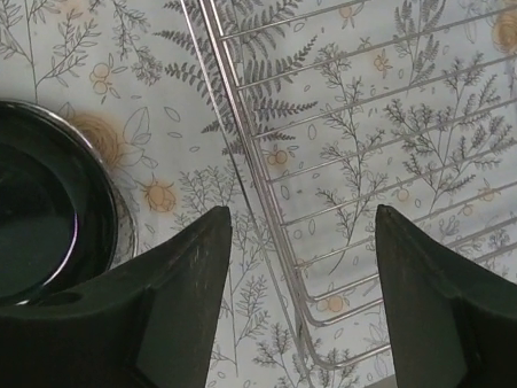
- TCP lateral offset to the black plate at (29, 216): left by 16.3 cm
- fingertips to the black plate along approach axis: 6.2 cm
